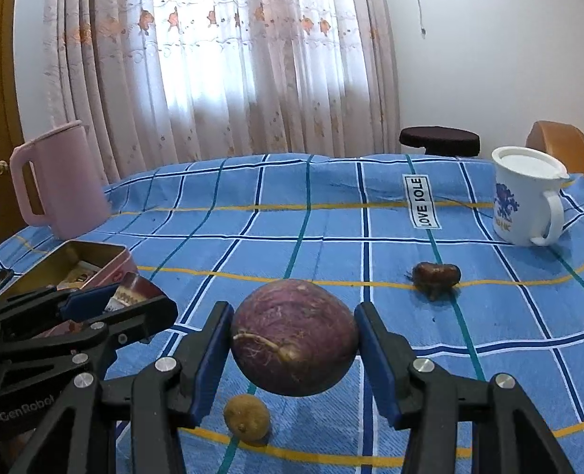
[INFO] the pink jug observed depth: 400 millimetres
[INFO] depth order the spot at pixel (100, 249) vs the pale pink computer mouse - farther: Pale pink computer mouse not visible
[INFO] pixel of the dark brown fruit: (436, 275)
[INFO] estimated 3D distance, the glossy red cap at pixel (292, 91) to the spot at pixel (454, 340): Not in frame
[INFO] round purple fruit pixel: (295, 336)
